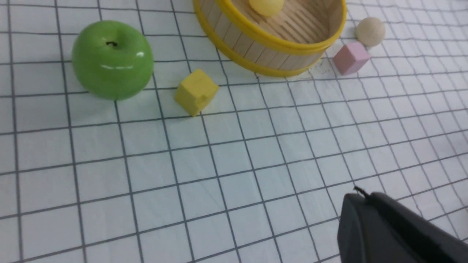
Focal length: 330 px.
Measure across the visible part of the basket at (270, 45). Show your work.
Real span ≈ 18.2 cm
Edge pixels: (209, 38), (337, 38)
Span in the image = 337 - 209 = 128 px
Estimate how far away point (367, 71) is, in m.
0.595
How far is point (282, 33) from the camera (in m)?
0.487
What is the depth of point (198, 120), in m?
0.408
